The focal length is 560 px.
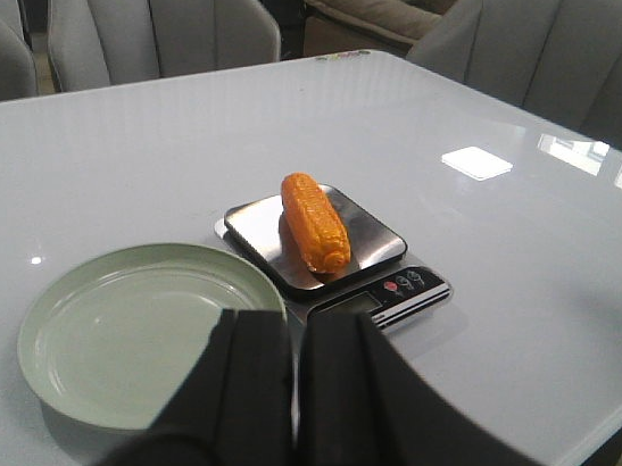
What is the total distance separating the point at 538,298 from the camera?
1.796 ft

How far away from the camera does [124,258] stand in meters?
0.504

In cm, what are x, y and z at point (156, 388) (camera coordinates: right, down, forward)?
(-11.1, 11.2, 40.4)

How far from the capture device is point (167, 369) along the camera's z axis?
0.419 m

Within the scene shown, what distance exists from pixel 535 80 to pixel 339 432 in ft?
3.925

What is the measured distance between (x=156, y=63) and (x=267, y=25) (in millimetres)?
271

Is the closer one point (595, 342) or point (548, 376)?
point (548, 376)

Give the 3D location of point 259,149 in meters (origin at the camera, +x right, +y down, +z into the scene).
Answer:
(-0.071, -0.116, 0.766)

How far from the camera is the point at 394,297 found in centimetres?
48.8

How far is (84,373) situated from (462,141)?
24.96 inches

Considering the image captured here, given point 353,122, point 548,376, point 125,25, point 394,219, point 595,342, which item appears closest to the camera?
point 548,376

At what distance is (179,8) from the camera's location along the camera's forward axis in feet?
4.076

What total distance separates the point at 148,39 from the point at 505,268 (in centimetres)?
98.8

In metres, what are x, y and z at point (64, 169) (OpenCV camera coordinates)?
(-0.302, -0.077, 0.678)

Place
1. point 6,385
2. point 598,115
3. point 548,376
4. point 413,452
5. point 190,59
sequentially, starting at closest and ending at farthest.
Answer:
point 413,452 < point 6,385 < point 548,376 < point 598,115 < point 190,59

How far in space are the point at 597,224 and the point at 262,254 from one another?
0.420 meters

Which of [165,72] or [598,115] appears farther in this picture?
[165,72]

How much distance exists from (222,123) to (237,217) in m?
0.326

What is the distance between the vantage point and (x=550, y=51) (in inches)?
43.49

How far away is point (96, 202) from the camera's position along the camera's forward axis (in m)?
0.621

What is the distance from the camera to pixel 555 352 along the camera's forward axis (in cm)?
48.7

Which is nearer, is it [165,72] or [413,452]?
[413,452]

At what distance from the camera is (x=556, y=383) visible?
1.503 ft
